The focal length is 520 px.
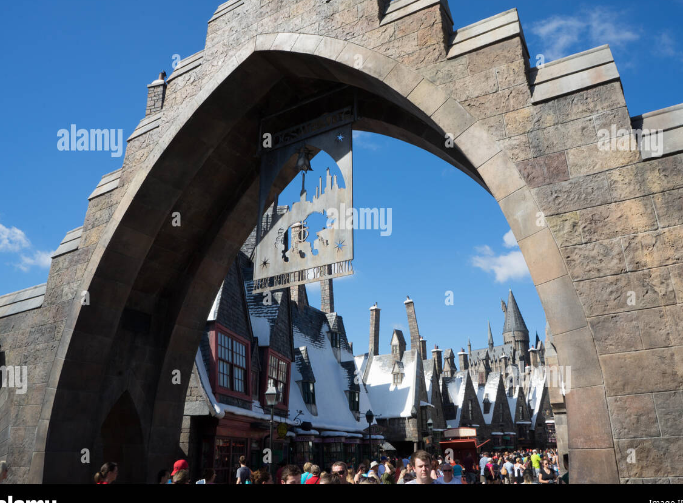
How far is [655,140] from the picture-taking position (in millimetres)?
4829

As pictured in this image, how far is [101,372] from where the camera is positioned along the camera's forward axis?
28.4ft

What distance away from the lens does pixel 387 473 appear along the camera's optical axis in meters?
7.57

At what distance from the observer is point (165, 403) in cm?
985

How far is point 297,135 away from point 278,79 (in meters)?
0.95

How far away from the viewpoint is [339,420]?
2366 cm

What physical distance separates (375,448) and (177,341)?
19.3m

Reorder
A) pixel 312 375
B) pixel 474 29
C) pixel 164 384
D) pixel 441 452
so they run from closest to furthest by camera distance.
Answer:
pixel 474 29
pixel 164 384
pixel 312 375
pixel 441 452

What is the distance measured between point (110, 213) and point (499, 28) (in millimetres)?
6731

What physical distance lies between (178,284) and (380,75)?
19.6ft

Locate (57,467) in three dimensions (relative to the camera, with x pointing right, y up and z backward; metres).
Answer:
(-4.17, -3.17, -7.88)

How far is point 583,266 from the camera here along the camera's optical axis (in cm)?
482

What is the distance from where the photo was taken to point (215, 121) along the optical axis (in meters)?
8.66

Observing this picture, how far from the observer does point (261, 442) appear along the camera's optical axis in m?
17.5

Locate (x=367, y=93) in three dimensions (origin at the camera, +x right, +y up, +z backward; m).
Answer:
(0.43, 2.58, -8.54)

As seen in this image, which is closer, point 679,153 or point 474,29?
point 679,153

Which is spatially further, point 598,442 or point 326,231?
point 326,231

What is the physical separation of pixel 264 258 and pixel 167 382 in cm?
348

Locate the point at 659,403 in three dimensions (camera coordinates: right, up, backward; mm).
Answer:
(2620, -1254, -4239)

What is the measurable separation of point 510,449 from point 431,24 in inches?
1895

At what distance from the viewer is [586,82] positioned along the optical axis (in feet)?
17.4

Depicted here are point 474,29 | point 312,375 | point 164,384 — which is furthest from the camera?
point 312,375

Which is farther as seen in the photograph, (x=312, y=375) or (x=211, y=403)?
(x=312, y=375)
